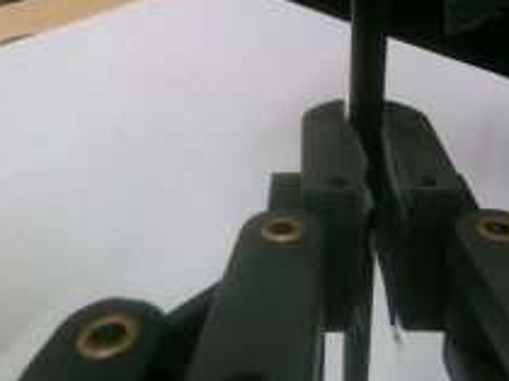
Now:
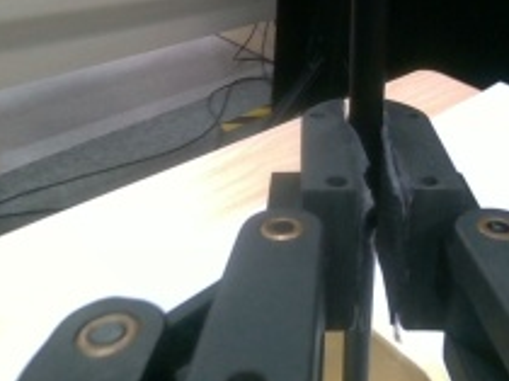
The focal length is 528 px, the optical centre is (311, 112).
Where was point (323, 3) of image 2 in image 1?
out of view
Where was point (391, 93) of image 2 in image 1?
out of view
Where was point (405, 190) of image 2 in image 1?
on the gripper
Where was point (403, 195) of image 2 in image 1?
on the gripper
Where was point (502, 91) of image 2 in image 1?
out of view
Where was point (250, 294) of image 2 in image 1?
on the gripper
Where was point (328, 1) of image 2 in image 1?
out of view
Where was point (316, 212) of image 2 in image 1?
on the gripper
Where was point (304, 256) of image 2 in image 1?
on the gripper
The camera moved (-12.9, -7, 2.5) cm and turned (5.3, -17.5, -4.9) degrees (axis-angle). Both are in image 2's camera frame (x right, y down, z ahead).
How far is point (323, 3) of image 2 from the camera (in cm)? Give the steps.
In image 1: out of view, so can't triangulate
Estimated depth ≈ 143.4 cm
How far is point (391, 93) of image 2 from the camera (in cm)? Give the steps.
In image 1: out of view, so can't triangulate
Estimated depth ≈ 61.6 cm
